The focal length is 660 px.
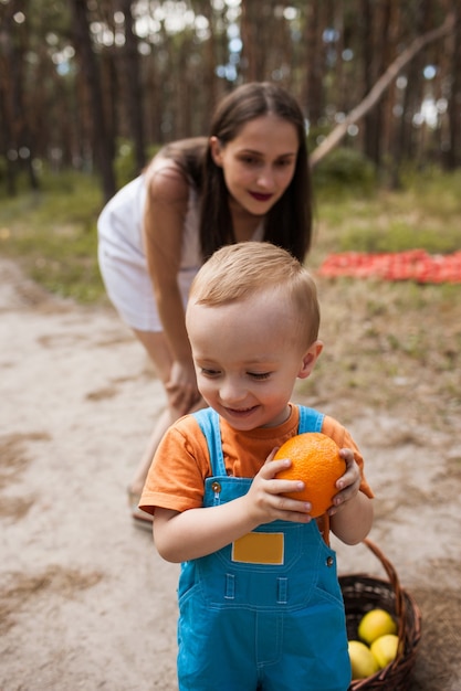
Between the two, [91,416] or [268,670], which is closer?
[268,670]

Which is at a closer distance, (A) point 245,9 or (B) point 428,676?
(B) point 428,676

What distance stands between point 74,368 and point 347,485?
12.6ft

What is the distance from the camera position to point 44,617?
2270 mm

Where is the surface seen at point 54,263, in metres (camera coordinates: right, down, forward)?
(-2.37, -1.11, 8.91)

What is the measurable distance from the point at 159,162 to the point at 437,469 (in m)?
1.91

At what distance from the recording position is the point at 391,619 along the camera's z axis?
2.11 m

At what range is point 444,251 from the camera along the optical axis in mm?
7250

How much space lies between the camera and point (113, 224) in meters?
2.81

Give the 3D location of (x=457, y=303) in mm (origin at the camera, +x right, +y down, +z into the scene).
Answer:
(1860, -349, 5414)

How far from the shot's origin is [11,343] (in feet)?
18.4

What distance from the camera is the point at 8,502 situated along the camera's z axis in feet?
9.87

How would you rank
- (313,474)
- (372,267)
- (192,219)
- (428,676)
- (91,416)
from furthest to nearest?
(372,267)
(91,416)
(192,219)
(428,676)
(313,474)

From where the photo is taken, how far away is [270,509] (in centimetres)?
122

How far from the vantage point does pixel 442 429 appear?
3529mm

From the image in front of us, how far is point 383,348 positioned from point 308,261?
2.70m

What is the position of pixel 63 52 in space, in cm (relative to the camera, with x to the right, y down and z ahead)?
(-663, -1166, 2622)

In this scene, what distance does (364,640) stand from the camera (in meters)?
2.11

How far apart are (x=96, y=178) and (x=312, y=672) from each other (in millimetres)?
19271

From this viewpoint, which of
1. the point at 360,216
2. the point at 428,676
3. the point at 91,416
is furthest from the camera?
the point at 360,216

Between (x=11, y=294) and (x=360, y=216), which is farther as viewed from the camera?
(x=360, y=216)

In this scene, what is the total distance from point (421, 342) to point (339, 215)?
193 inches

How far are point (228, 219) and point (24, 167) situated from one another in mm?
20926
